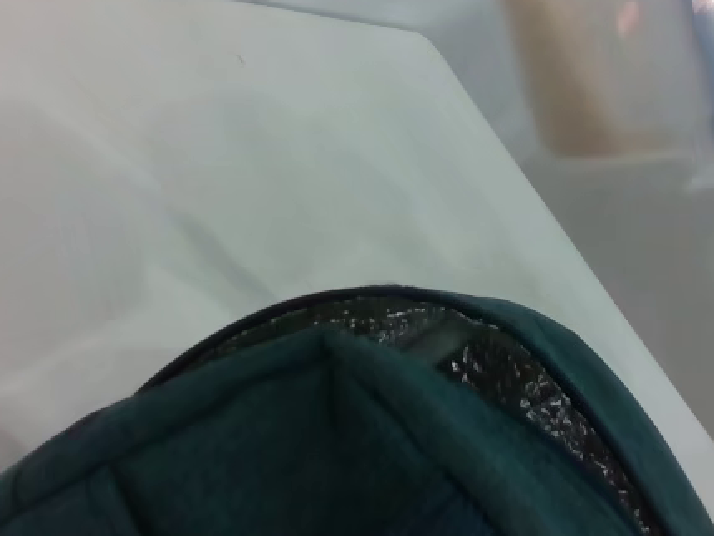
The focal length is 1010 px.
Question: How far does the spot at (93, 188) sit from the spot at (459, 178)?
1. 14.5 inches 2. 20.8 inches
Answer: 1.

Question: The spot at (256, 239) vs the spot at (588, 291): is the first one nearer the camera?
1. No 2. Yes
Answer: 2.

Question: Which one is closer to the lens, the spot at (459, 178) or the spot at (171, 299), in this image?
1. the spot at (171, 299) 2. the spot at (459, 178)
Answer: 1.

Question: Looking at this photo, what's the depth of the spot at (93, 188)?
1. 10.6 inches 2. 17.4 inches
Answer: 2.

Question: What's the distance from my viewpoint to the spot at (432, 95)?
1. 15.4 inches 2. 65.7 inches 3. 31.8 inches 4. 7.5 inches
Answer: 3.

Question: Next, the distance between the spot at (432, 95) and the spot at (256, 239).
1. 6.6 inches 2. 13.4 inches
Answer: 2.

